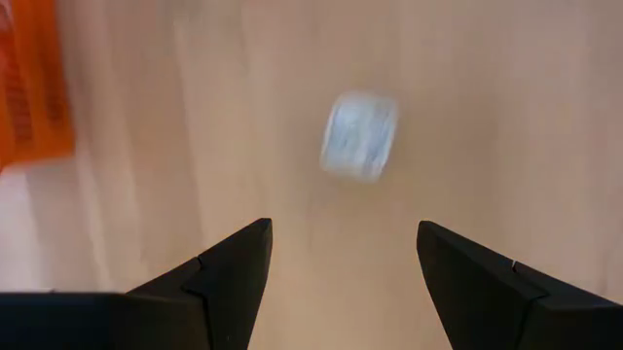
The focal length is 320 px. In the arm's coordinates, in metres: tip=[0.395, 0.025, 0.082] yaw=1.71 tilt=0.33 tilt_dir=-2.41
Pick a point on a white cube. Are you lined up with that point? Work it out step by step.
White cube: at (359, 136)
Spot straight below the gripper: (358, 198)
Error right in the image ≈ 0.003 m
Error up in the image ≈ 0.036 m
Image right, in the arm's axes = (cos(yaw), sin(yaw)) = (cos(1.71), sin(1.71)) = (-0.139, 0.990)
Image up, in the arm's axes = (-sin(yaw), cos(yaw)) = (-0.990, -0.139)
Move = error right × image right + error up × image up = 0.003 × (-0.139, 0.990) + 0.036 × (-0.990, -0.139) = (-0.036, -0.002) m
New position = tip + move = (0.395, 0.025) + (-0.036, -0.002) = (0.359, 0.023) m
Distance to move = √((-0.036)² + (-0.002)²) = 0.036 m
Lined up (within 0.02 m)? 0.036 ≥ 0.02, so no
